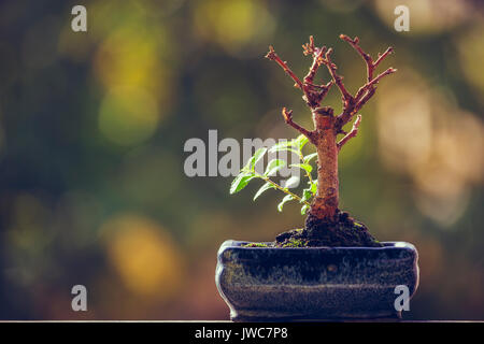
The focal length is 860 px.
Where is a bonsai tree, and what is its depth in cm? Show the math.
Pixel: (325, 146)
Edge pixels: (310, 245), (342, 34)
Apparent span = √((342 − 310)² + (245 − 34)²) = 213 px
Actual span ≈ 15.8 cm
Distance = focal length × actual span / apparent span = 860 × 15.8 / 213 = 63.8 cm
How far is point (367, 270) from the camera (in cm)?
58.2
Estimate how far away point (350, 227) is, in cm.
64.5
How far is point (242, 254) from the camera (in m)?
0.588
